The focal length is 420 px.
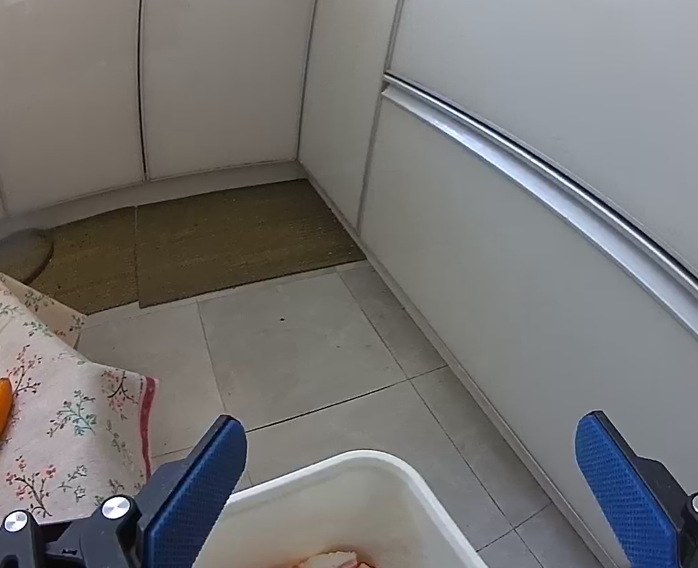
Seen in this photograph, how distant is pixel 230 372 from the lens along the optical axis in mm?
648

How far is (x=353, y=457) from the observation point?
27.9cm

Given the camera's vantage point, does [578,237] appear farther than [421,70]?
No

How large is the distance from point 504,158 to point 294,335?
0.462 metres

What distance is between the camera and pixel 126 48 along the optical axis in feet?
2.298

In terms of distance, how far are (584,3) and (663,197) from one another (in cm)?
20.0

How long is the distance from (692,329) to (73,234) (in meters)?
1.182

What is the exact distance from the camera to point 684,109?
0.224m

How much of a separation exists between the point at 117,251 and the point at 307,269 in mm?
452

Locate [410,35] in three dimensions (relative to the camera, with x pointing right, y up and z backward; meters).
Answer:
(0.078, 0.370, -0.534)

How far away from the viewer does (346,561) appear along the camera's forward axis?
0.372 m

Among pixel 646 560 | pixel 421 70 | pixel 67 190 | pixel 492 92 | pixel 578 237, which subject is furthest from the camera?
pixel 67 190

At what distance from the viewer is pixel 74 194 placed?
850 millimetres

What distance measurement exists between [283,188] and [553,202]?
835 millimetres

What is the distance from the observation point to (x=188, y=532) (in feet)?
0.238

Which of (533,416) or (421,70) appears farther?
(421,70)

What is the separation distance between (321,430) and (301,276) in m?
0.353

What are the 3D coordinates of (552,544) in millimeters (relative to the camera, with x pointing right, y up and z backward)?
(274, -367, -448)

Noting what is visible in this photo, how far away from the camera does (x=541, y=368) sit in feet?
1.424

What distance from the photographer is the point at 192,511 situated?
0.248ft

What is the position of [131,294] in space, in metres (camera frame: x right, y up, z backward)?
(-0.441, -0.015, -0.757)

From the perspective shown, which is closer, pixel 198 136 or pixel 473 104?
pixel 473 104

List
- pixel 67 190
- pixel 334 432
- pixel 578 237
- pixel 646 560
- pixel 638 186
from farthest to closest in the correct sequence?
pixel 67 190 > pixel 334 432 > pixel 578 237 > pixel 638 186 > pixel 646 560
